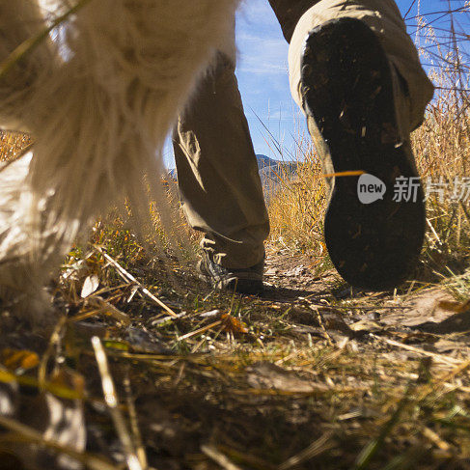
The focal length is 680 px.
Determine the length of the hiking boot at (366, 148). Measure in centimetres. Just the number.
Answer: 29.2
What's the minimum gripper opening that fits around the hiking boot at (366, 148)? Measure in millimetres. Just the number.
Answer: 96
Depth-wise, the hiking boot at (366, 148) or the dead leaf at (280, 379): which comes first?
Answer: dead leaf
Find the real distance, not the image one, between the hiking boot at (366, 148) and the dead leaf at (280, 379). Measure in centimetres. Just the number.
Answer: 30.6
